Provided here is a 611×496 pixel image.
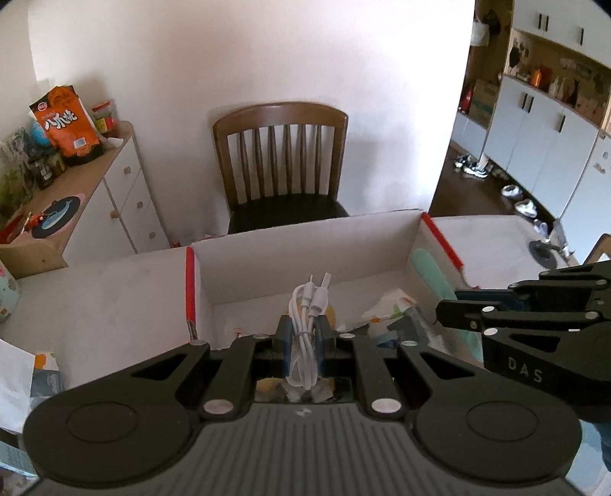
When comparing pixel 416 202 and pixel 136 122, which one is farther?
pixel 416 202

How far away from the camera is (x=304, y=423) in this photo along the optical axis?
0.054 meters

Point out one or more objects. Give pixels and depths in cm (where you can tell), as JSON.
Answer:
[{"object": "open white cardboard box", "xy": [290, 263], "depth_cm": 33.2}, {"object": "side cabinet", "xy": [122, 194], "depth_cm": 70.6}, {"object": "brown wooden chair", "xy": [281, 163], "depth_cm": 102.0}, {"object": "bundled white cable", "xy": [306, 328]}]

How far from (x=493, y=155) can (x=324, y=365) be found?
2.695 m

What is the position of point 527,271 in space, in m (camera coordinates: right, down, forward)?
(0.408, 0.031, 0.402)

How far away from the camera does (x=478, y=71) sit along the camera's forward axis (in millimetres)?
1920

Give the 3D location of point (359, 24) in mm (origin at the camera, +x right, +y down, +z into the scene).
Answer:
(185, -757, 704)

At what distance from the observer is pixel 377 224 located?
321mm

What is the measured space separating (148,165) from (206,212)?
1.031 ft

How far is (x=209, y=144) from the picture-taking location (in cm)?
91.8

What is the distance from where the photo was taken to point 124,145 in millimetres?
710

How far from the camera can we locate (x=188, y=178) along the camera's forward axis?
3.251ft

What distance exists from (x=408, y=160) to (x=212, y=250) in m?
1.105

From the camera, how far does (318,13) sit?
65.9 centimetres

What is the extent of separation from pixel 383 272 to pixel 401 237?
0.221 feet

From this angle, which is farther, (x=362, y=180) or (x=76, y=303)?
(x=362, y=180)

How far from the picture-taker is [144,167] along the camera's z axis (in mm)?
903

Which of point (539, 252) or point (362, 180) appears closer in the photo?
point (539, 252)
